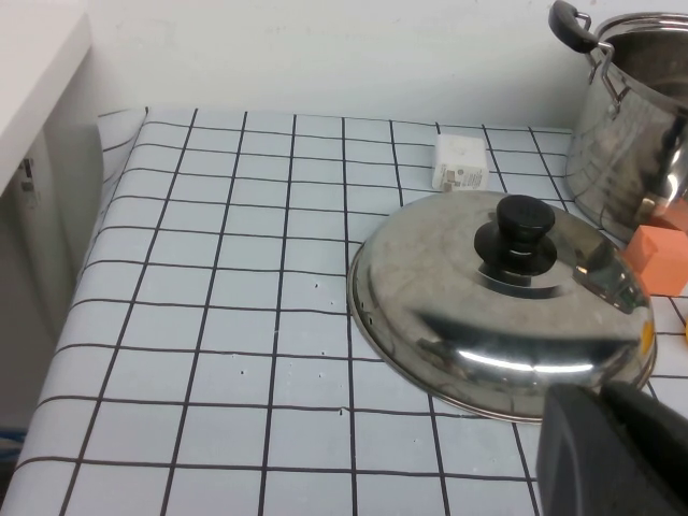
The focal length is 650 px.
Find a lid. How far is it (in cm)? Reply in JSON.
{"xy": [492, 298], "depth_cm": 39.7}
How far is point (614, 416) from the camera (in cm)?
9.6
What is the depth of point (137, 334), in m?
0.40
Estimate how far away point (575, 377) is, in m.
0.37
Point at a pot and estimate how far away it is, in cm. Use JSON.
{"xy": [627, 166], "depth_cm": 50.0}
